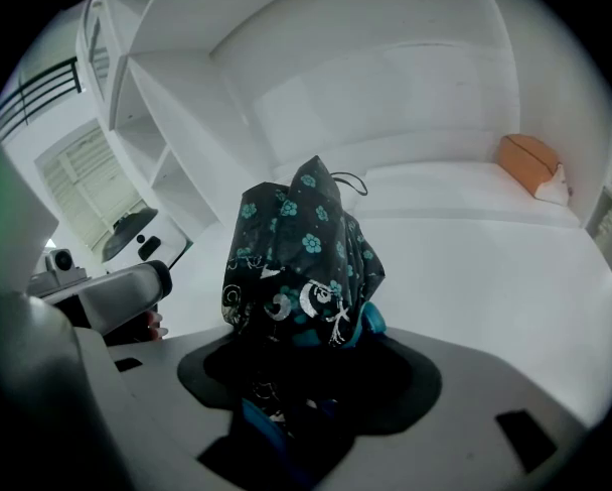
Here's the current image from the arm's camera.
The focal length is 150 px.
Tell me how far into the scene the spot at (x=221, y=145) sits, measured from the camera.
~31.1 centimeters

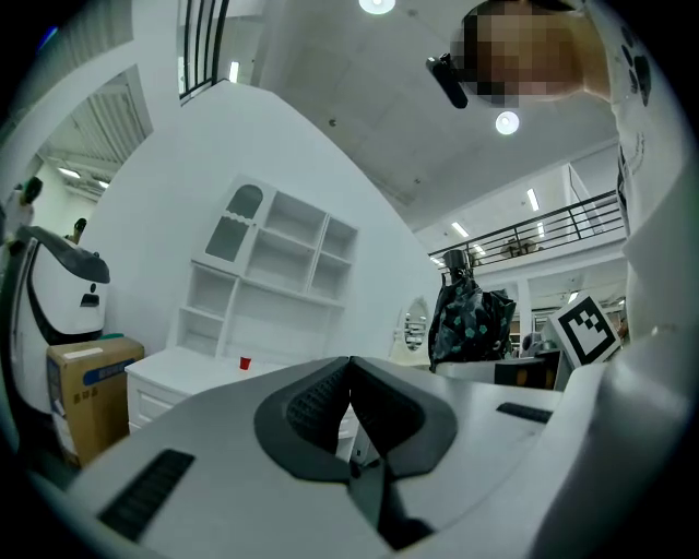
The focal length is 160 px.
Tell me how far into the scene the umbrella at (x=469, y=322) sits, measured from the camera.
~14.5 centimeters

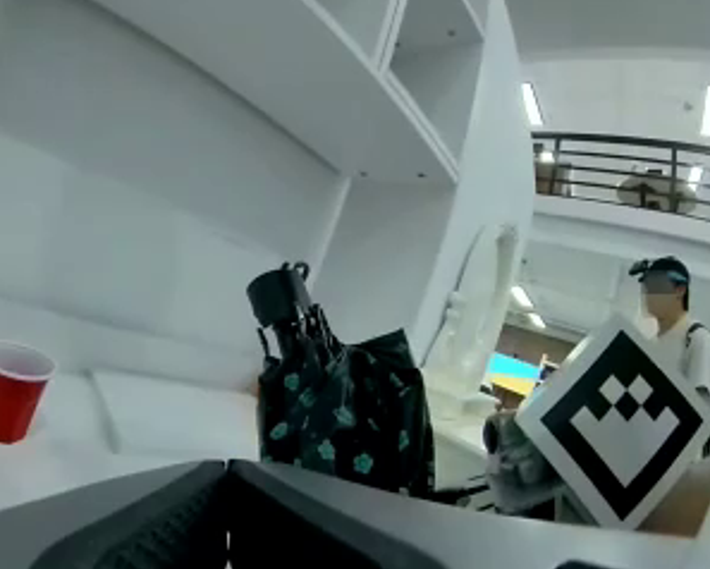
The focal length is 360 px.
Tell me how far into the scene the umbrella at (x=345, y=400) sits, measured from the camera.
~17.3 centimeters

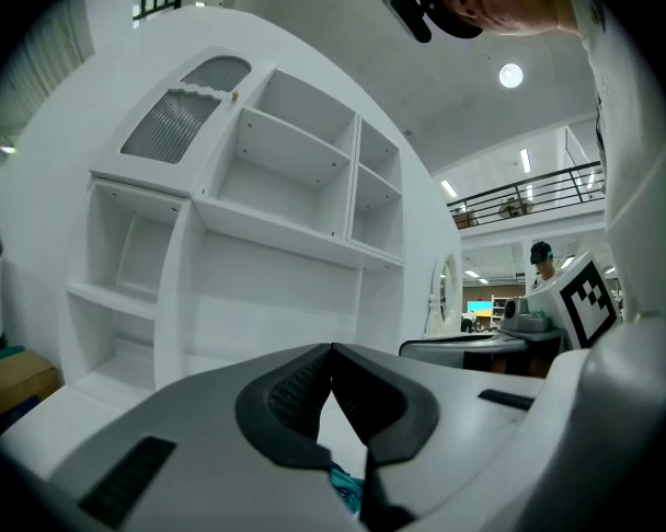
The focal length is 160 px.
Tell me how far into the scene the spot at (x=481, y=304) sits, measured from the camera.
~568.0 centimeters

